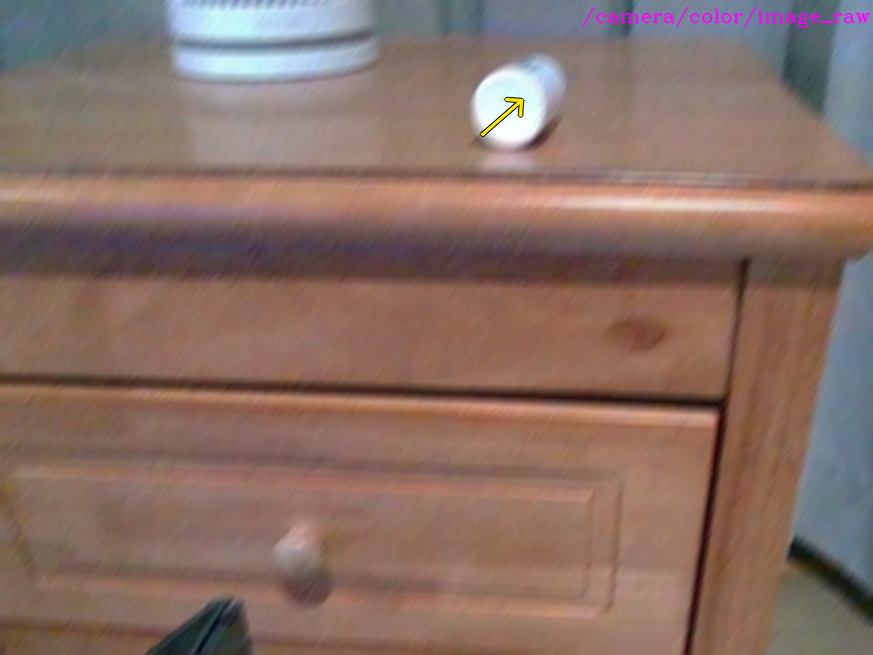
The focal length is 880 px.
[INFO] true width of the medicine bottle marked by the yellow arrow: 3 cm.
